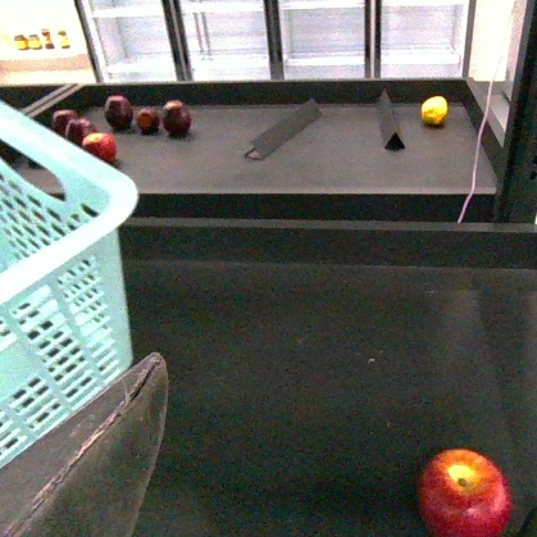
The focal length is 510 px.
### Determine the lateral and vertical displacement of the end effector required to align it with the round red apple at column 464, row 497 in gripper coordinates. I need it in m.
Right by 0.101 m and down by 0.319 m.

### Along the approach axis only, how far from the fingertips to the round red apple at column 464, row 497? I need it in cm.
19.6 cm.

